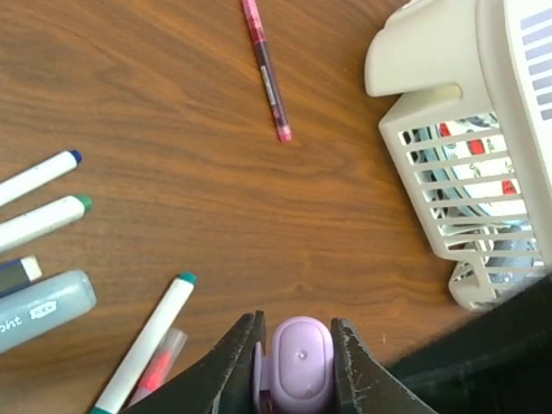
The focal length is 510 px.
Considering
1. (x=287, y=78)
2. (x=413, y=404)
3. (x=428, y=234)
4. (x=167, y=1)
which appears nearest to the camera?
(x=413, y=404)

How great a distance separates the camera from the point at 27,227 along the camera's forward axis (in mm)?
260

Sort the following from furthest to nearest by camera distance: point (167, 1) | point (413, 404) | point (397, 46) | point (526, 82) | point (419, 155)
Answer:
1. point (419, 155)
2. point (397, 46)
3. point (526, 82)
4. point (167, 1)
5. point (413, 404)

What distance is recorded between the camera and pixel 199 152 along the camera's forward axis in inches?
13.85

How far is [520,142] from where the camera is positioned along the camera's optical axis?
0.402 metres

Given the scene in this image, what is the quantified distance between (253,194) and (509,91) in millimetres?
213

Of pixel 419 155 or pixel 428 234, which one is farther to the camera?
pixel 428 234

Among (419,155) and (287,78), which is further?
(419,155)

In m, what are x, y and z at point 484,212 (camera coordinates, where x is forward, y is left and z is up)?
(0.522, -0.222, -0.006)

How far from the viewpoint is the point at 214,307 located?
0.343m

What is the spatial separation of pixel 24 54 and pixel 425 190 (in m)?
0.368

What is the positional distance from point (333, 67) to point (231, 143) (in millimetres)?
157

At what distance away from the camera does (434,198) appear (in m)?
0.518

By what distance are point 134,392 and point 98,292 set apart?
61 millimetres

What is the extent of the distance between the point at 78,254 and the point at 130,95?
0.102 metres

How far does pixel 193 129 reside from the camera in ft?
1.151

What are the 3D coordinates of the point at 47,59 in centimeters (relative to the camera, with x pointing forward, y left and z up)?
(28.8, 12.1, 7.8)

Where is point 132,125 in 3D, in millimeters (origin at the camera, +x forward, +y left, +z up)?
(319, 86, 48)

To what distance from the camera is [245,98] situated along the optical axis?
389mm

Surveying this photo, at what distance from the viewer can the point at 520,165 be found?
1.362 feet

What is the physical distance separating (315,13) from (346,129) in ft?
0.345

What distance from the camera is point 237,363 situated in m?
0.105

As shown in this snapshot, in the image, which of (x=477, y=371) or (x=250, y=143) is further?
(x=250, y=143)
